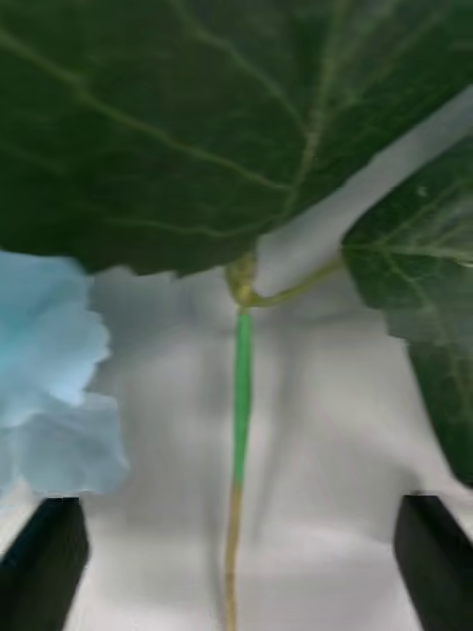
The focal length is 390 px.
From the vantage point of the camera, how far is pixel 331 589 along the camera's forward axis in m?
0.108

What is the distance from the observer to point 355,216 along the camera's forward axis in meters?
0.093

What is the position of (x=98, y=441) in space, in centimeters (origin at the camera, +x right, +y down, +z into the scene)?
(-3.9, 3.6, 11.3)

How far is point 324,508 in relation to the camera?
0.105 metres

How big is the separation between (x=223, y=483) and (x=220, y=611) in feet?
0.137

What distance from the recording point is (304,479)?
0.342 ft

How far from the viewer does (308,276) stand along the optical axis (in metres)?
0.097

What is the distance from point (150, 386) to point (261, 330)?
3.5cm

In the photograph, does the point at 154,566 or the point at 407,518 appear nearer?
the point at 407,518

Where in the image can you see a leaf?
(197,118)

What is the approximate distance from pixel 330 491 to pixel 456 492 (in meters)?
0.032

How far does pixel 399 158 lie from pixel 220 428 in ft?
0.267

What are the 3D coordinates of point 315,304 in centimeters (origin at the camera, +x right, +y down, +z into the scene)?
(2.1, -0.3, 9.8)

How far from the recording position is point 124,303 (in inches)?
4.16

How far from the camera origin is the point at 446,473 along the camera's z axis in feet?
0.321

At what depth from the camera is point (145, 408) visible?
10.9 centimetres

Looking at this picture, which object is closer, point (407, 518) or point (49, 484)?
point (407, 518)
